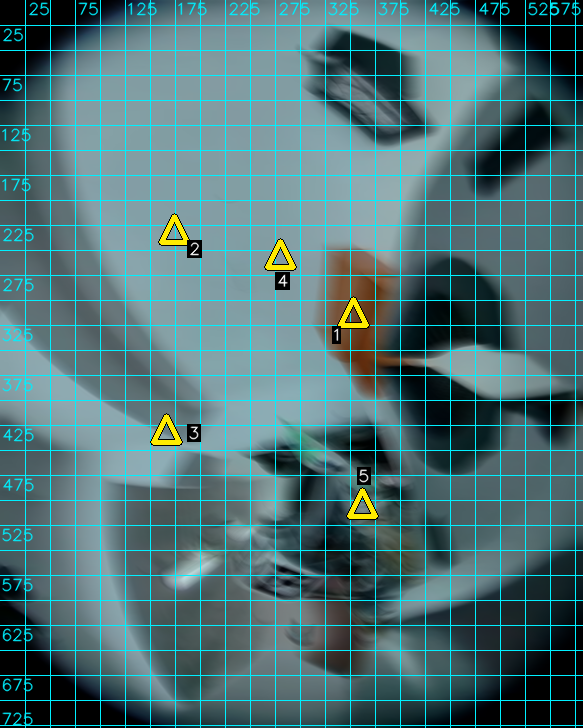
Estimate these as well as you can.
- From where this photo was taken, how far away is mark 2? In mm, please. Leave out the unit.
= 249
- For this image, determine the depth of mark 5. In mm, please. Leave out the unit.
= 1054
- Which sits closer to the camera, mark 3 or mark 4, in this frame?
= mark 4
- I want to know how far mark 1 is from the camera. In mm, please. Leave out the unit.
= 357
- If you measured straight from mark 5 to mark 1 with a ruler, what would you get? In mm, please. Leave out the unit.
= 1420
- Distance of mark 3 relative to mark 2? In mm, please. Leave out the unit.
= 702
